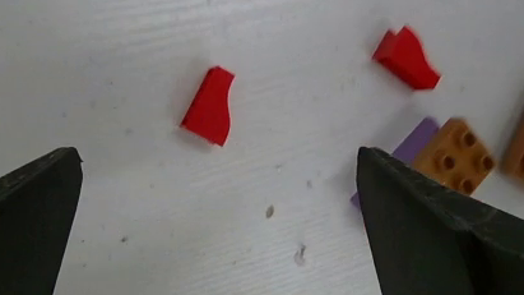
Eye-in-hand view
A stop to keep the orange-brown brick at pixel column 455, row 153 from being dragged toward the gripper should go on which side of the orange-brown brick at pixel column 455, row 153, right or left, in the camera's view?
A: left
B: right
A
The orange-brown brick at pixel column 455, row 153 never gets reached by a sideways scan starting at the image centre if the scan goes which way, left or right?
A: right
B: left
B
